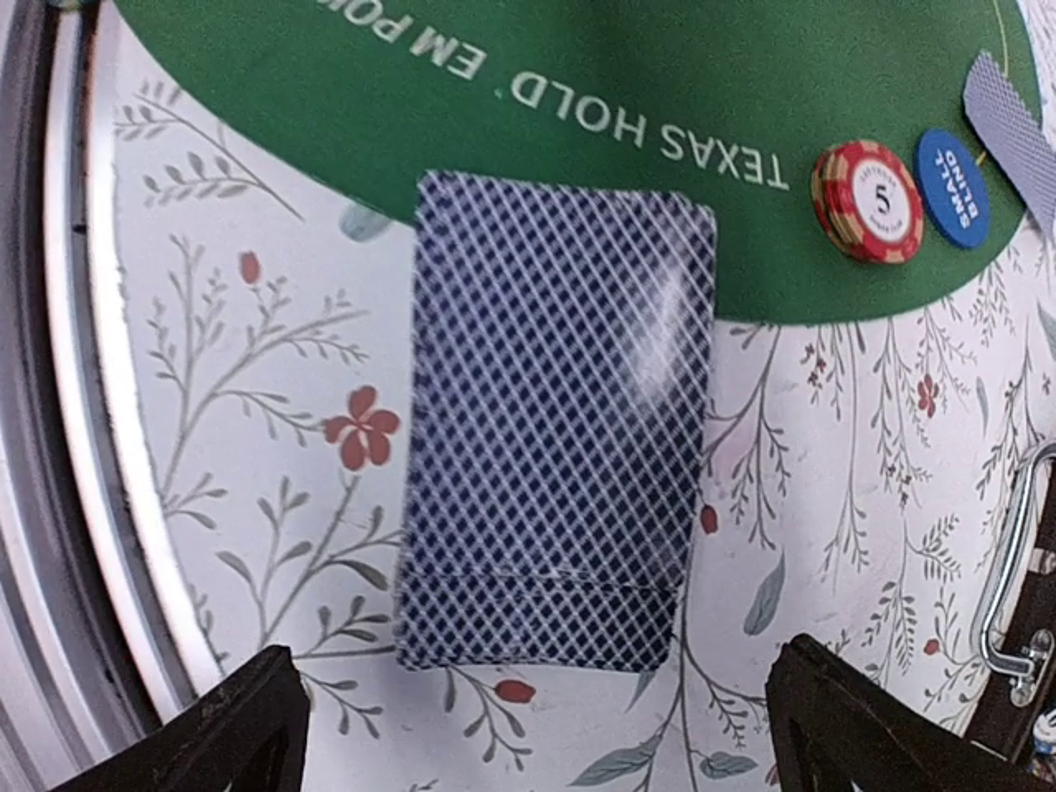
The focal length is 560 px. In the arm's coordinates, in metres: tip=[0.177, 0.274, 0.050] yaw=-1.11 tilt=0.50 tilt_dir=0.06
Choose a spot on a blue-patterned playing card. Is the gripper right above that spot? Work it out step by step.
Blue-patterned playing card: pixel (563, 297)
Where the gripper would land: (518, 637)
Error right in the picture: about 0.011 m
Error up in the picture: about 0.072 m
Picture right, in the arm's axes = (cos(yaw), sin(yaw)) = (cos(-1.11), sin(-1.11)) = (0.445, -0.896)
Picture up, in the arm's axes = (-sin(yaw), cos(yaw)) = (0.896, 0.445)
Move = error right * picture right + error up * picture up = 0.011 * (0.445, -0.896) + 0.072 * (0.896, 0.445) = (0.069, 0.022) m
New position = tip + move = (0.177, 0.274) + (0.069, 0.022) = (0.246, 0.296) m
Distance to move = sqrt(0.069^2 + 0.022^2) = 0.072 m
Lined up (within 0.02 m)? 0.072 >= 0.02, so no
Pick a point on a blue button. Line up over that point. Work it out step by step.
Blue button: pixel (951, 180)
Where the gripper would land: (518, 637)
Error right in the picture: about 0.173 m
Error up in the picture: about 0.131 m
Picture right, in the arm's axes = (cos(yaw), sin(yaw)) = (cos(-1.11), sin(-1.11)) = (0.445, -0.896)
Picture up, in the arm's axes = (-sin(yaw), cos(yaw)) = (0.896, 0.445)
Move = error right * picture right + error up * picture up = 0.173 * (0.445, -0.896) + 0.131 * (0.896, 0.445) = (0.194, -0.097) m
New position = tip + move = (0.177, 0.274) + (0.194, -0.097) = (0.371, 0.177) m
Distance to move = sqrt(0.194^2 + (-0.097)^2) = 0.217 m
Lined up before the move (within 0.02 m)? 0.217 >= 0.02, so no
